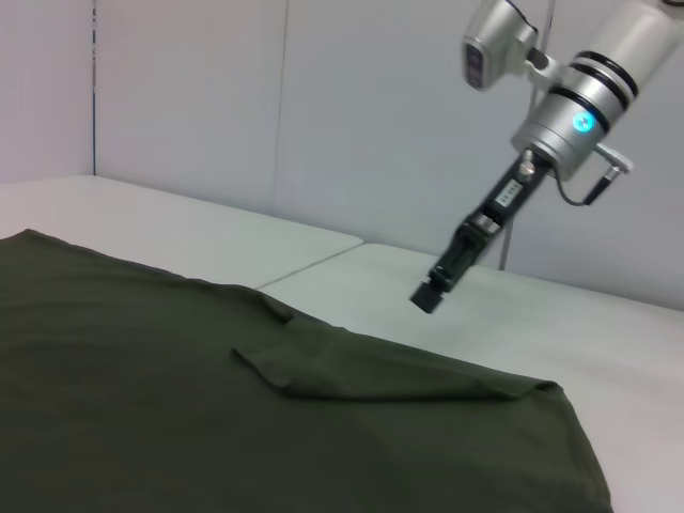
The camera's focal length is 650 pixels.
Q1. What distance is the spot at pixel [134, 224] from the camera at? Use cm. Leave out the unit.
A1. 90.3

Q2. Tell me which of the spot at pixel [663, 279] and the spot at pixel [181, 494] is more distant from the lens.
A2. spot at pixel [663, 279]

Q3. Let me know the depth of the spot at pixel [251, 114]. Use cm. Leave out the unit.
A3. 102.9

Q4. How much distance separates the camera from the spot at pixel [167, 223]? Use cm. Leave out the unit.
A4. 92.8

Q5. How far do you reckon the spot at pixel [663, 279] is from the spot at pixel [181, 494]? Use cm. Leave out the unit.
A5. 67.2

